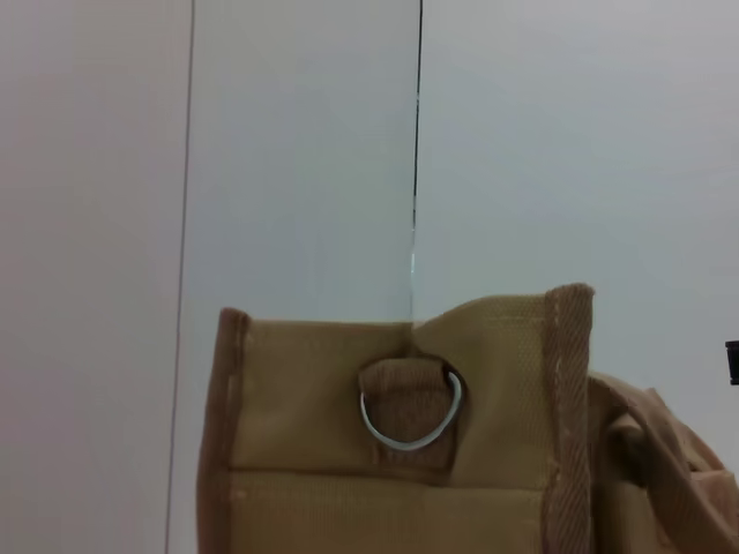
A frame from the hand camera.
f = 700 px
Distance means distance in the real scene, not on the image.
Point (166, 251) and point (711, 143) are 23.7 inches apart.
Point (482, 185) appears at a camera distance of 36.1 inches.
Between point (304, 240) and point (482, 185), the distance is 10.9 inches.
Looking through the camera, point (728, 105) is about 31.0 inches away.
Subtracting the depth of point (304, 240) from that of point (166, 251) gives -6.9 inches.
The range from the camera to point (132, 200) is 22.1 inches.
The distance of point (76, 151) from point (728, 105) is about 26.6 inches.
